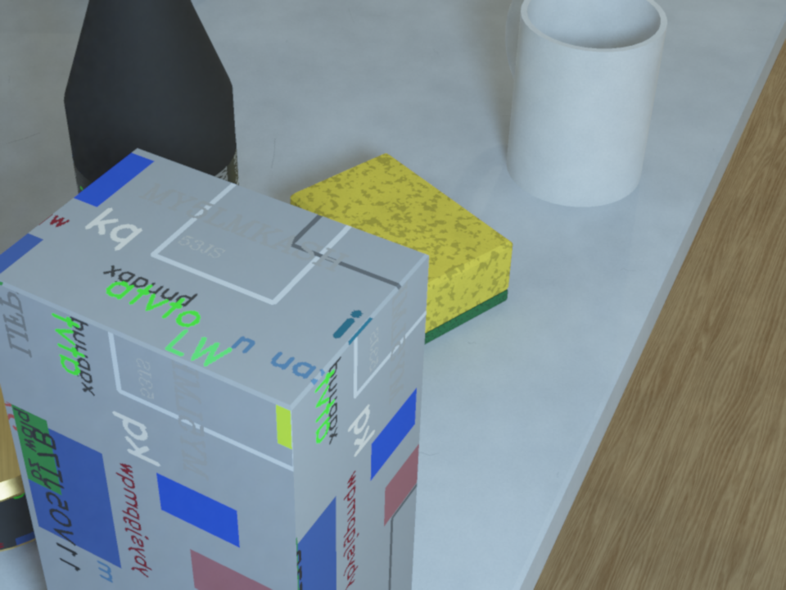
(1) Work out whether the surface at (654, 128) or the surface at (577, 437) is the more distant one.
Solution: surface at (654, 128)
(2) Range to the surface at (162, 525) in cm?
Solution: 37.4
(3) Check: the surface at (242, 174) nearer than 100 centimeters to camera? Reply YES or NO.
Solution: YES
